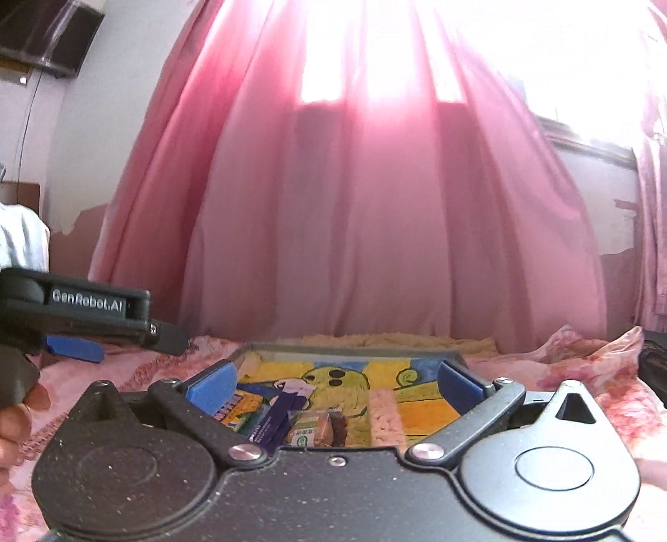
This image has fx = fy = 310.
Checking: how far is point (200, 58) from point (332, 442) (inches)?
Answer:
27.9 inches
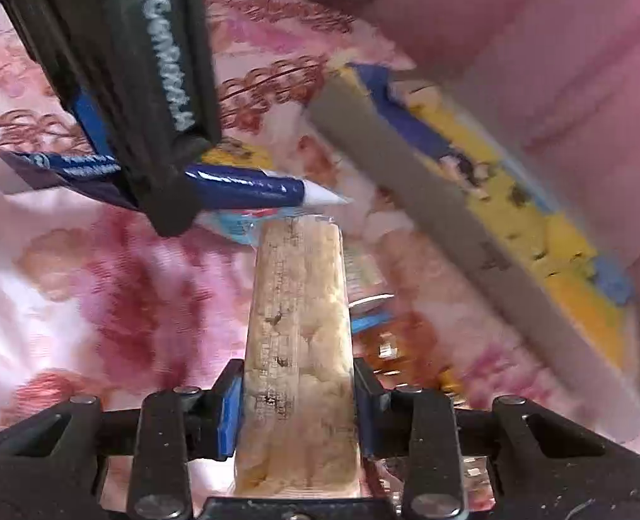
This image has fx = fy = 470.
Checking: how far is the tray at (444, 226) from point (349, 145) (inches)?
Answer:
3.4 inches
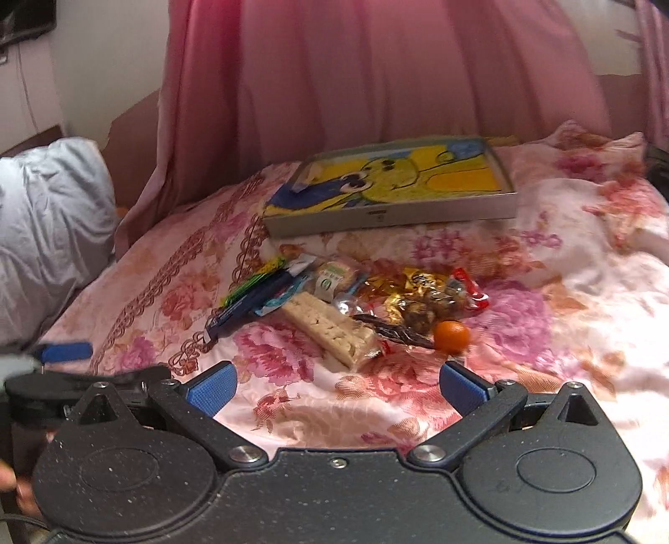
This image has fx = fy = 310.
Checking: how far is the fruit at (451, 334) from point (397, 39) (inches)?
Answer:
24.8 inches
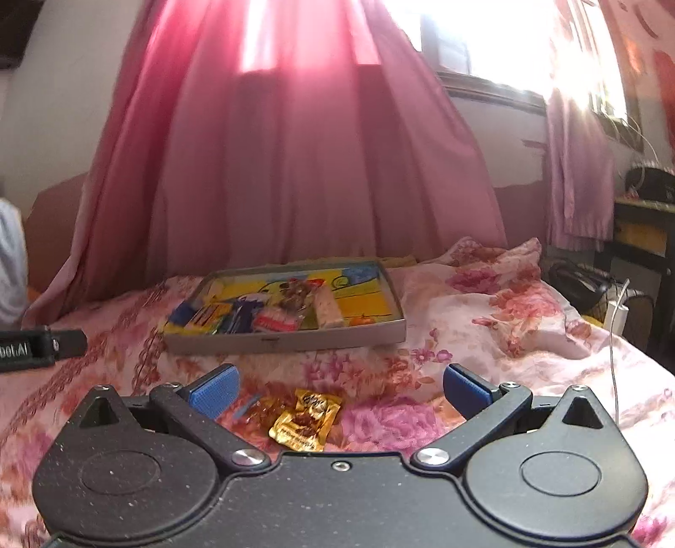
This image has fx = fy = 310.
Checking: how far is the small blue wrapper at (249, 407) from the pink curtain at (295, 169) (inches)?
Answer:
22.0 inches
